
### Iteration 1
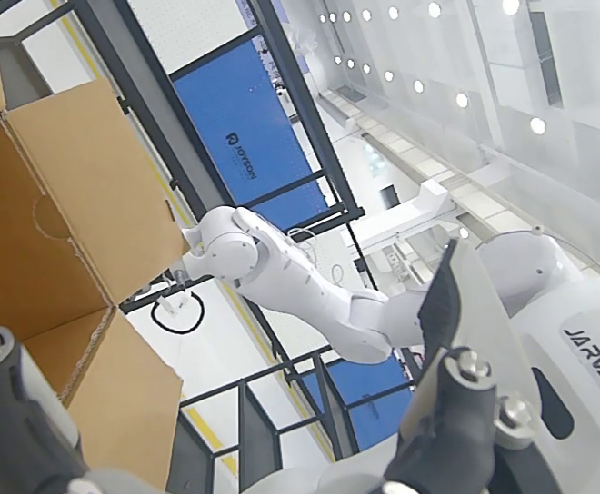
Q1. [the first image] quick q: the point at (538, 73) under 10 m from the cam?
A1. Yep.


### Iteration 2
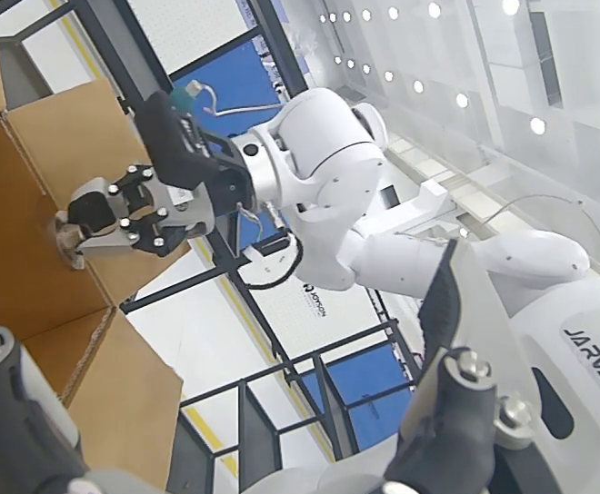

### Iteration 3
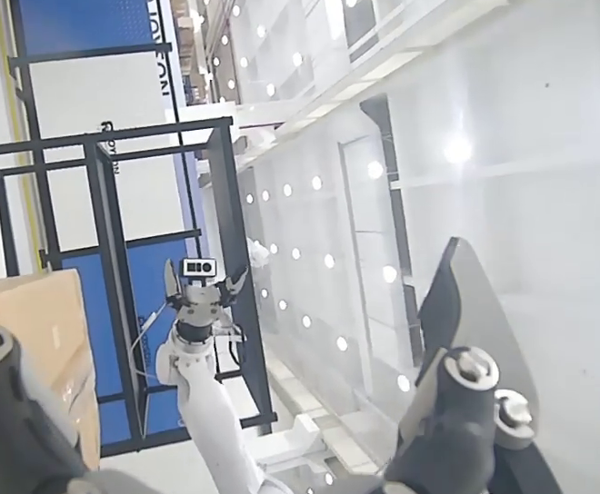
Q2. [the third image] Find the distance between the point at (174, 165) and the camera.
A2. 3.07 m.

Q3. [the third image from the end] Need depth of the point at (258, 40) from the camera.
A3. 2.87 m.

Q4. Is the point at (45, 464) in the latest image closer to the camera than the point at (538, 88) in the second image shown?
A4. Yep.

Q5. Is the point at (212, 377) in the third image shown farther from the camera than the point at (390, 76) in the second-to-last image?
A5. Nope.

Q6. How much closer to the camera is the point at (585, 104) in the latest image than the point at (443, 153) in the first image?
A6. 3.23 m.

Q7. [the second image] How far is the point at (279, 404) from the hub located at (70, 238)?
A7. 3.49 m.

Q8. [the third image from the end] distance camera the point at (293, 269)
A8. 0.69 m.

